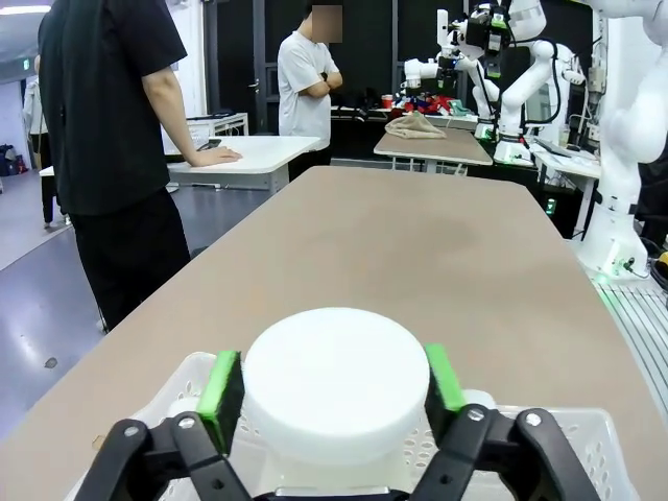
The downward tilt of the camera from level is 26°.
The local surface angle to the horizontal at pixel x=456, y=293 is 0°.
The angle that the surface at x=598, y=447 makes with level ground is 74°.
